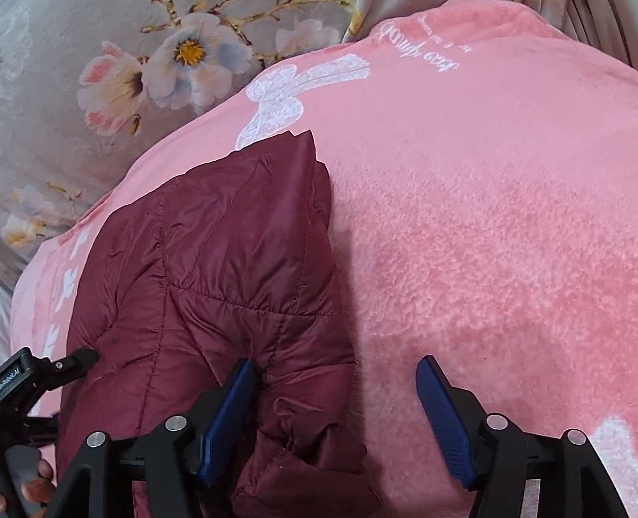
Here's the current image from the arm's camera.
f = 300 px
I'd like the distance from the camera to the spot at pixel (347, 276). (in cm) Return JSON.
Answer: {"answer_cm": 16.1}
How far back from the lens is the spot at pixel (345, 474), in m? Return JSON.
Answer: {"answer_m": 0.082}
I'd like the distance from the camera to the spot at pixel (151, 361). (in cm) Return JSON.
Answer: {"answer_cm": 12.3}
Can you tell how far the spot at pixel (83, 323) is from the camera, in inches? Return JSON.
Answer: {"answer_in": 6.7}
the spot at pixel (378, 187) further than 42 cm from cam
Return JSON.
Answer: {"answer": false}
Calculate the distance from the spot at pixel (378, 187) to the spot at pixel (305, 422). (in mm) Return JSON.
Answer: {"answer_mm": 156}
